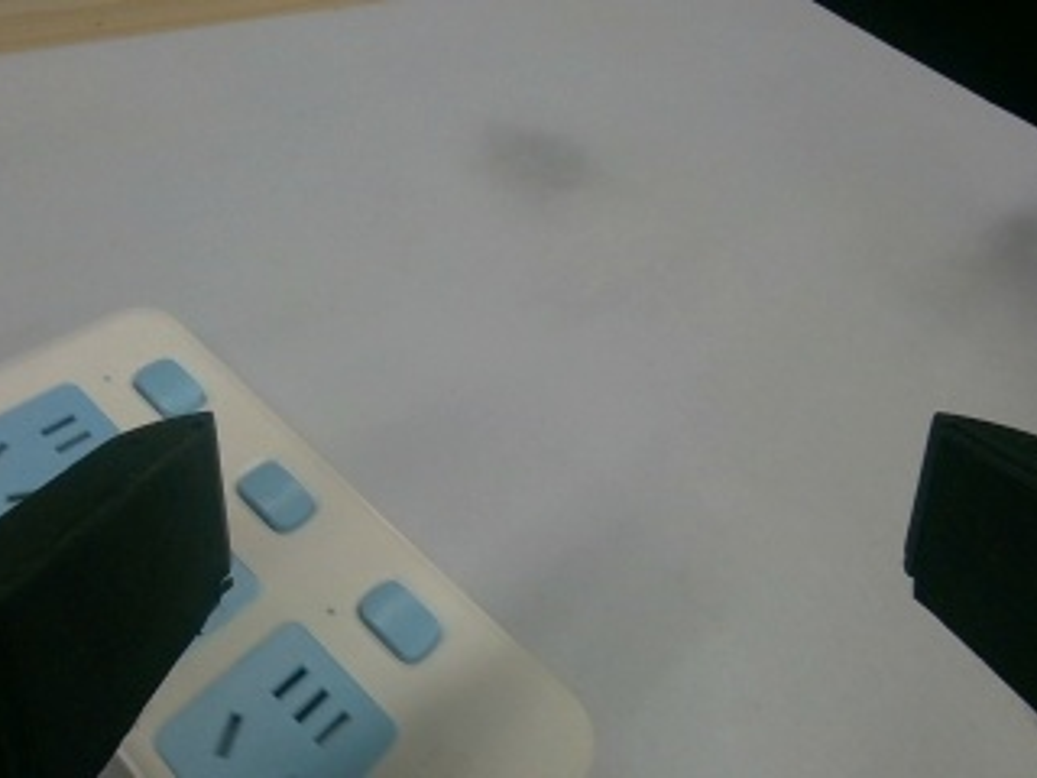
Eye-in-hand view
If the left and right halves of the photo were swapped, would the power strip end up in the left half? No
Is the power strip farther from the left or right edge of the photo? Right
